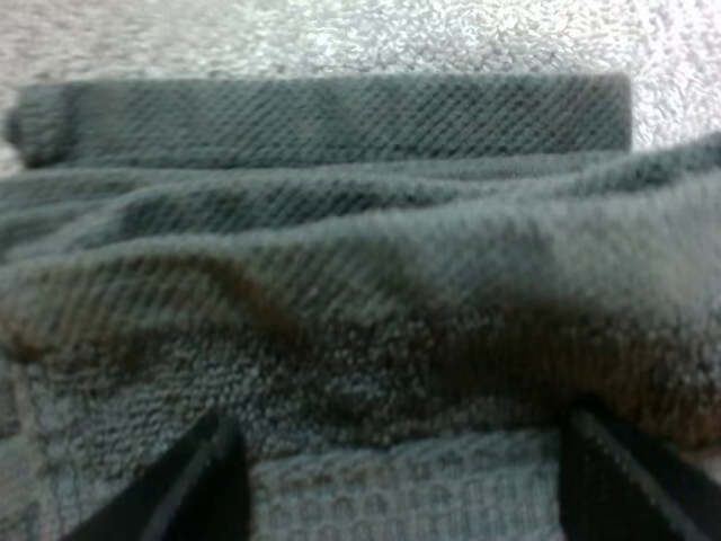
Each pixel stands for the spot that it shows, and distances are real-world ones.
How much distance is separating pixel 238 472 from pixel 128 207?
1.78 inches

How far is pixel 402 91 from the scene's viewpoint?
0.127 meters

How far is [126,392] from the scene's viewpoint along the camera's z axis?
0.334ft

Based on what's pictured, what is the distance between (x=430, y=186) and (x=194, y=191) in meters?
0.038

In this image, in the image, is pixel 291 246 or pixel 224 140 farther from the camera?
pixel 224 140

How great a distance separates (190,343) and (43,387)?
0.022 m

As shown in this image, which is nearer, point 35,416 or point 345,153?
point 35,416

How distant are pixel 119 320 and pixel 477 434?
0.185ft

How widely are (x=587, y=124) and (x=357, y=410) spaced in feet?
0.230

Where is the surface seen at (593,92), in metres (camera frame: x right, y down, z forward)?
(0.041, -0.036, 0.132)

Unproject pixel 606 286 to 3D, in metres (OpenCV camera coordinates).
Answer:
(0.032, 0.001, 0.096)

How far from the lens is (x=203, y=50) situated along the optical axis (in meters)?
0.150

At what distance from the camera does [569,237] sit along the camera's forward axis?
97 millimetres

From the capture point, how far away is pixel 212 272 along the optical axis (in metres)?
0.100

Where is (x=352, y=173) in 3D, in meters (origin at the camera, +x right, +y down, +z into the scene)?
(-0.004, -0.018, 0.115)

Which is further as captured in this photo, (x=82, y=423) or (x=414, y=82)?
(x=414, y=82)

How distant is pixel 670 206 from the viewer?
10.1cm

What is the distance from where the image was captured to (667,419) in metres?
0.102

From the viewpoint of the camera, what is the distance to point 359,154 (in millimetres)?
125

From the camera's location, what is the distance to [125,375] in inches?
4.00

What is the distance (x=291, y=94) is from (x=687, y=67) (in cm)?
9.2
